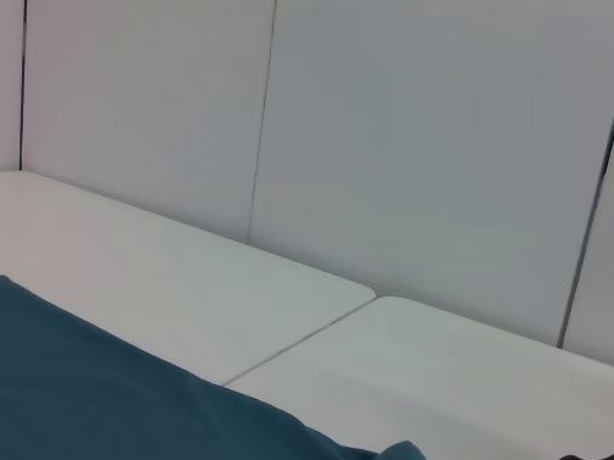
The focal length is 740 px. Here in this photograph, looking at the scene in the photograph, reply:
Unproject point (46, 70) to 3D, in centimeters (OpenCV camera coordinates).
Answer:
(-36.3, -22.4, 104.7)

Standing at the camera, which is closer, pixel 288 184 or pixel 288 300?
pixel 288 300

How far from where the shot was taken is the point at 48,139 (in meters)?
1.070

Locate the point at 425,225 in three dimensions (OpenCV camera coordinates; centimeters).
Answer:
(13.0, -0.5, 81.6)

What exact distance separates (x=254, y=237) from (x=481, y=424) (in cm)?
43.2

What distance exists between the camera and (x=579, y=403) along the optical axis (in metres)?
0.639

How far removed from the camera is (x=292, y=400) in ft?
1.857

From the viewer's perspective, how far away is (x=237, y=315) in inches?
27.93

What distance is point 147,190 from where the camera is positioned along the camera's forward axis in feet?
3.294

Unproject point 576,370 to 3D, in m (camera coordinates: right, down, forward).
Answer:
(0.254, 0.133, 0.707)

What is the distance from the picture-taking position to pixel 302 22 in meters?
0.851

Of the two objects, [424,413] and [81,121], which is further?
[81,121]

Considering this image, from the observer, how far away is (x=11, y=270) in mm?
731

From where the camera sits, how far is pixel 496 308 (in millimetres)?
791

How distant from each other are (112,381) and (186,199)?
0.459m

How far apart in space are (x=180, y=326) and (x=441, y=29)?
0.401 meters

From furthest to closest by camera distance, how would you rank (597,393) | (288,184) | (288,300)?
(288,184), (288,300), (597,393)

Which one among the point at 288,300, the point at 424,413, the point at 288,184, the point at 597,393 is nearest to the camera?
the point at 424,413

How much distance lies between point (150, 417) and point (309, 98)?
469 mm

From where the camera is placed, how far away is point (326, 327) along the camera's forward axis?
2.346 ft

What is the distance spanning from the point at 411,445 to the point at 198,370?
18.6 centimetres

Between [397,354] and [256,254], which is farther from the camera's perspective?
[256,254]

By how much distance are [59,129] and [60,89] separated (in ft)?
0.185
